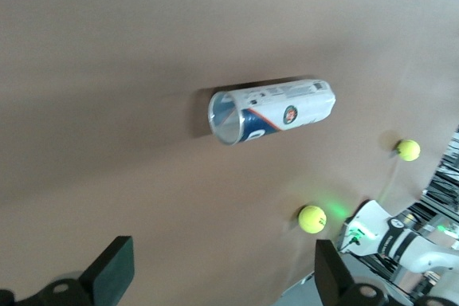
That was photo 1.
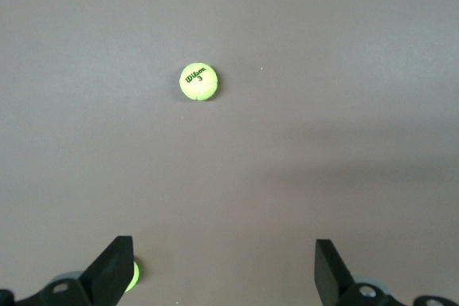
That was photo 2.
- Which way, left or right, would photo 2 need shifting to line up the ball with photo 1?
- Right.
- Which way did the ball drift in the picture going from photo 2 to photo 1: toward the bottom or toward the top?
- Toward the bottom.
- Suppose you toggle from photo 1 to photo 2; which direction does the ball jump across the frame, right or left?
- Left.
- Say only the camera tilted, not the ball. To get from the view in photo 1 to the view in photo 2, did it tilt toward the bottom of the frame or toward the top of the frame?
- Toward the bottom of the frame.
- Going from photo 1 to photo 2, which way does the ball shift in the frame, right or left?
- Left.
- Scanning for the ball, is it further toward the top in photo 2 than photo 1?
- Yes.
